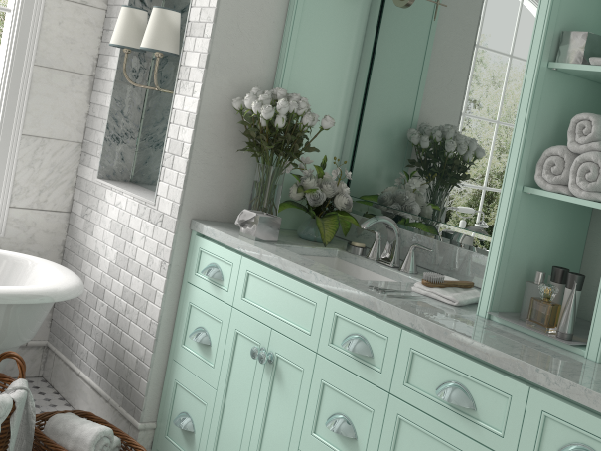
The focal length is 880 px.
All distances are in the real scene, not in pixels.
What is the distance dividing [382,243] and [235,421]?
1.02 meters

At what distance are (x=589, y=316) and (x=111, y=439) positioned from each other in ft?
6.19

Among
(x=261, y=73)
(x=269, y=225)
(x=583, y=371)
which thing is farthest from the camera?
(x=261, y=73)

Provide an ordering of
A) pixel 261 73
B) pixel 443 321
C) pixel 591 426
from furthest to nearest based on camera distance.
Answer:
pixel 261 73 → pixel 443 321 → pixel 591 426

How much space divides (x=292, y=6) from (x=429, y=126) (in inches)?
33.2

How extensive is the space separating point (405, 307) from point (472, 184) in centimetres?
93

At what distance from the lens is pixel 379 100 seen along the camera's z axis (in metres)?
4.09

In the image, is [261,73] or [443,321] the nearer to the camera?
[443,321]

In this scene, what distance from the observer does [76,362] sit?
183 inches

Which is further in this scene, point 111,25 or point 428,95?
point 111,25

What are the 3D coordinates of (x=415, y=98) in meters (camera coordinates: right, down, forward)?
(0.52, -0.57, 3.89)

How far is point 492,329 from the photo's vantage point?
2729 mm

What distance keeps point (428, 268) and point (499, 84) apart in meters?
0.83

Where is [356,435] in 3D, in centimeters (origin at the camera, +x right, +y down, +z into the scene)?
(19, 69, 294)

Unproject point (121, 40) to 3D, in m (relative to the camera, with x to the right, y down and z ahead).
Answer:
(-0.87, -0.91, 4.34)

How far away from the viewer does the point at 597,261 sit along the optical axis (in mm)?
3052

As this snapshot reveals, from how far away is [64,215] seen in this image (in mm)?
4902

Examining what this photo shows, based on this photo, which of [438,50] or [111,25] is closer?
[438,50]

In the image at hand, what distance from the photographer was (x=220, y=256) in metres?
3.74

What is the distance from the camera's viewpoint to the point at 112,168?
470 cm

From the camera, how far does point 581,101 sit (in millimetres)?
2934

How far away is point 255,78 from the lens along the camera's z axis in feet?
13.1

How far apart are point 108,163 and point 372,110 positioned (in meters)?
1.46
